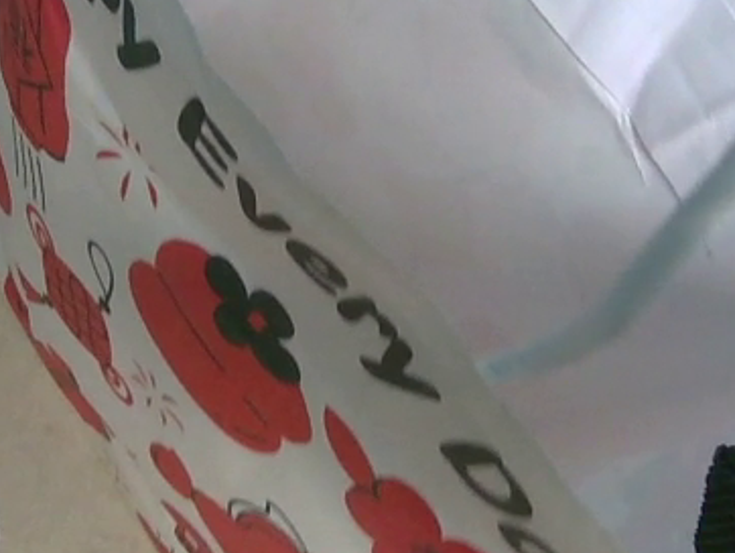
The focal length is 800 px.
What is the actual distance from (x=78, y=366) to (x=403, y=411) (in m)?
0.160

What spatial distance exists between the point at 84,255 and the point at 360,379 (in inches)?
3.71

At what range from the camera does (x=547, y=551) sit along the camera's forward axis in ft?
0.427

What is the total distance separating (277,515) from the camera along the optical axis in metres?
0.203

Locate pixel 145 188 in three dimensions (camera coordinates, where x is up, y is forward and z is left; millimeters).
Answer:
(18, 158, 45)

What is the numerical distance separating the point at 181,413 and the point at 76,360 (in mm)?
69

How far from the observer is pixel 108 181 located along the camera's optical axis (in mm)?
169

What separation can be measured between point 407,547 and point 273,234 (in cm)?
7.3

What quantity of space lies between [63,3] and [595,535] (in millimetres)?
129

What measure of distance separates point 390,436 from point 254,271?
39 millimetres

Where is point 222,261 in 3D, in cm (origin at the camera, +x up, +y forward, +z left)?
(0.3, 15.3, 2.8)

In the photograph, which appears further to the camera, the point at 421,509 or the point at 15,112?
the point at 15,112

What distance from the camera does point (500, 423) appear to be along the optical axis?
12.1 centimetres

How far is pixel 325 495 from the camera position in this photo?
0.587 feet

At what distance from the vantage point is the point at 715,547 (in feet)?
0.316

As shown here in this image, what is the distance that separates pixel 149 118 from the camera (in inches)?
5.59

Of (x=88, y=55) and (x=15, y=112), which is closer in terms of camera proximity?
(x=88, y=55)

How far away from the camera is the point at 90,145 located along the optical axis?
0.166 metres

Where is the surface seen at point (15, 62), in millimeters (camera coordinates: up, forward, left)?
(49, 175, 81)

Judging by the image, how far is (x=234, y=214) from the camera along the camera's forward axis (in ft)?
0.453
